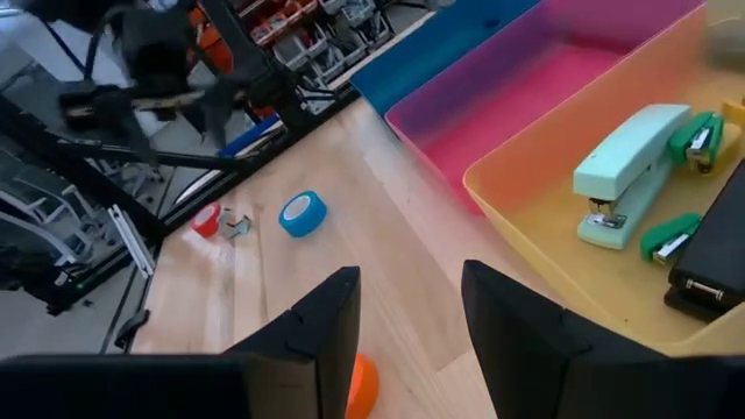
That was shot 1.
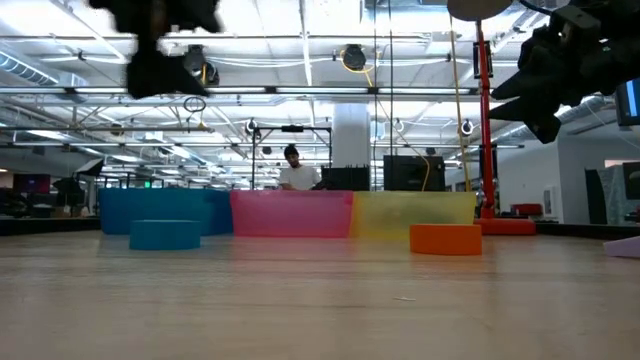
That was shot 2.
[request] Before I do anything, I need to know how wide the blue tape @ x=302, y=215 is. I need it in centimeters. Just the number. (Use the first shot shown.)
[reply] 6.2
